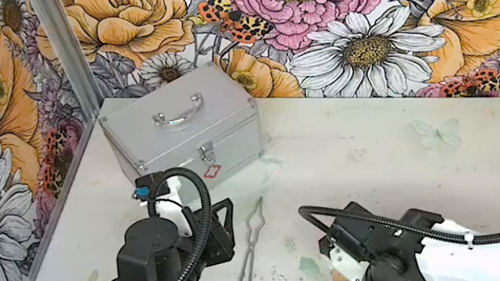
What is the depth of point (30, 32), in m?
1.005
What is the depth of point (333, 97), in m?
1.262
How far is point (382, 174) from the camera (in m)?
1.104
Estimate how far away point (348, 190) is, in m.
1.076
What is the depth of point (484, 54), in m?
1.179
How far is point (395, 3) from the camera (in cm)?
107.2
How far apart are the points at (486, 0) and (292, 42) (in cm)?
40.5
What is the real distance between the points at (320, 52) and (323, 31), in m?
0.060
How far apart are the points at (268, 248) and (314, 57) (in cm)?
43.6
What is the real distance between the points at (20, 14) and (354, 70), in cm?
66.2
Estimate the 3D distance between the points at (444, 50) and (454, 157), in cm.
23.3
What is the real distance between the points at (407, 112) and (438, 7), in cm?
25.0
